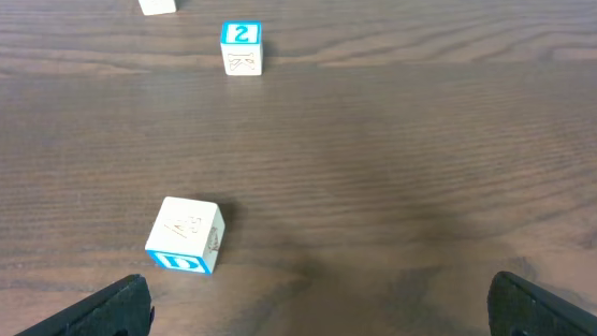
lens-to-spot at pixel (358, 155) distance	10 inches
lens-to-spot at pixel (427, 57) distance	12 inches
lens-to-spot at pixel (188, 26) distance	13 inches
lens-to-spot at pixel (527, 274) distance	8 inches
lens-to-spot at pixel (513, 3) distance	14 inches
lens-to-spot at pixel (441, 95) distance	11 inches
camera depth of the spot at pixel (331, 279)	8 inches
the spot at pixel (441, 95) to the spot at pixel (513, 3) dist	7 inches
